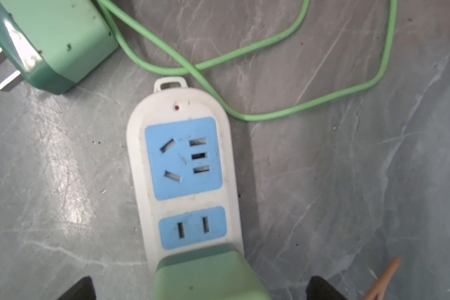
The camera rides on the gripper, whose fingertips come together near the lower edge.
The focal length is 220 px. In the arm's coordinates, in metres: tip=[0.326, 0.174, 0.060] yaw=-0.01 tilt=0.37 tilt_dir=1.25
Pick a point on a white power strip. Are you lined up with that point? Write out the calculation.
White power strip: at (179, 138)
Going straight down, the gripper lands at: (202, 289)
Gap right in the image ≈ -0.010 m
Gap up in the image ≈ 0.061 m
Image right, in the arm's axes = (cos(yaw), sin(yaw)) = (cos(-0.01), sin(-0.01)) = (1.000, -0.010)
Image up, in the arm's axes = (-sin(yaw), cos(yaw)) = (0.010, 1.000)
Move = gap right × image right + gap up × image up = -0.010 × (1.000, -0.010) + 0.061 × (0.010, 1.000) = (-0.009, 0.061) m
New position = tip + move = (0.326, 0.174) + (-0.009, 0.061) = (0.317, 0.235) m
Length of the move = √((-0.009)² + 0.061²) = 0.062 m
Lined up (within 0.02 m)? 0.062 ≥ 0.02, so no
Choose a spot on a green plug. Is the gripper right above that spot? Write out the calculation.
Green plug: at (43, 22)
Going straight down, the gripper lands at: (202, 289)
Gap right in the image ≈ -0.070 m
Gap up in the image ≈ 0.109 m
Image right, in the arm's axes = (cos(yaw), sin(yaw)) = (cos(-0.01), sin(-0.01)) = (1.000, -0.010)
Image up, in the arm's axes = (-sin(yaw), cos(yaw)) = (0.010, 1.000)
Move = gap right × image right + gap up × image up = -0.070 × (1.000, -0.010) + 0.109 × (0.010, 1.000) = (-0.069, 0.110) m
New position = tip + move = (0.326, 0.174) + (-0.069, 0.110) = (0.257, 0.284) m
Length of the move = √((-0.069)² + 0.110²) = 0.130 m
Lined up (within 0.02 m)? 0.130 ≥ 0.02, so no
